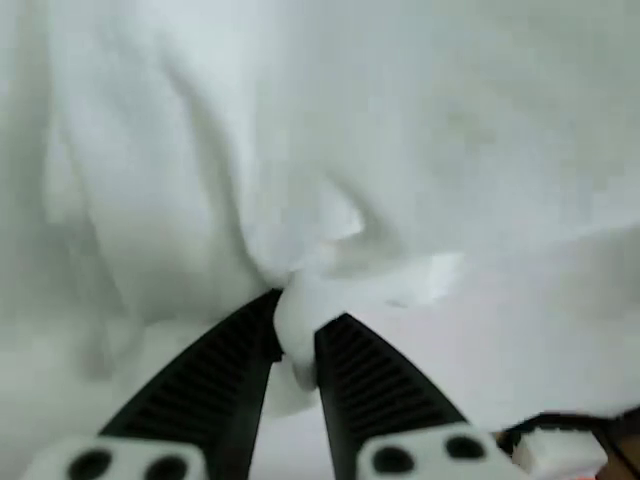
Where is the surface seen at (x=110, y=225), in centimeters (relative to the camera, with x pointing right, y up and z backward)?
(-6.2, 0.4, -13.5)

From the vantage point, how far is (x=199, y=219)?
0.141m

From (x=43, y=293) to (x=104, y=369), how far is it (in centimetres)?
3.8

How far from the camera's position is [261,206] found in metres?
0.140

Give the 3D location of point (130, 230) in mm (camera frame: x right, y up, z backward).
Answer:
(-57, 3, -138)

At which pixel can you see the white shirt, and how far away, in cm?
(320, 150), 13.3 cm

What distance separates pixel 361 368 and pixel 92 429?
107 millimetres

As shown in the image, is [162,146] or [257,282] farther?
[257,282]

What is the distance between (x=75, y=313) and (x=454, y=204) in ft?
0.387

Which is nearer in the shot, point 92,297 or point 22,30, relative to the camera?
point 22,30

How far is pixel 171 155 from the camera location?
4.96 inches

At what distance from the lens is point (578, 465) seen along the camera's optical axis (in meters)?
0.246

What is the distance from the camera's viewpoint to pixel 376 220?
0.481 ft

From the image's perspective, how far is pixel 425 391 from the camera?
11.4 centimetres

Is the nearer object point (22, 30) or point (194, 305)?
point (22, 30)

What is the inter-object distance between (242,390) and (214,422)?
0.041ft

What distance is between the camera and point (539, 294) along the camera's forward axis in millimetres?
160

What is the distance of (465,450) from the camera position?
0.096 m
